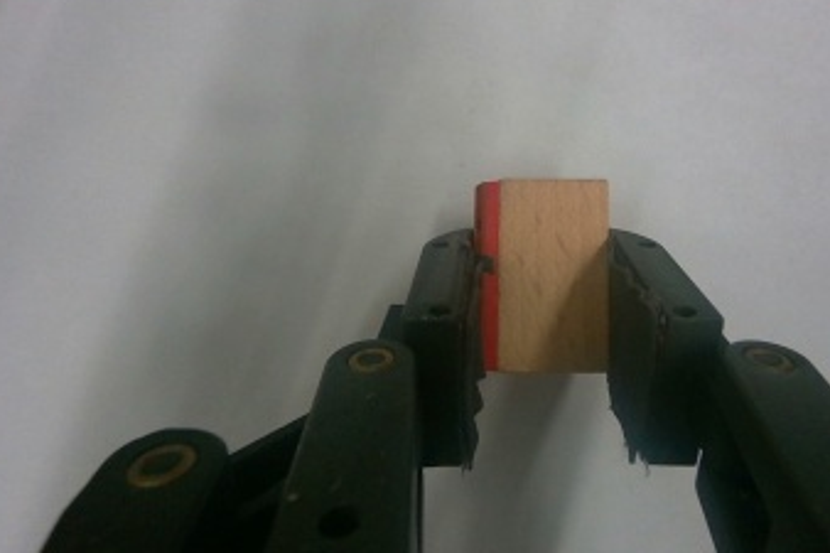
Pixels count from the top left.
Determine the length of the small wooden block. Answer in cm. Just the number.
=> 3.1
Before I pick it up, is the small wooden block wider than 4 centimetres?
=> No.
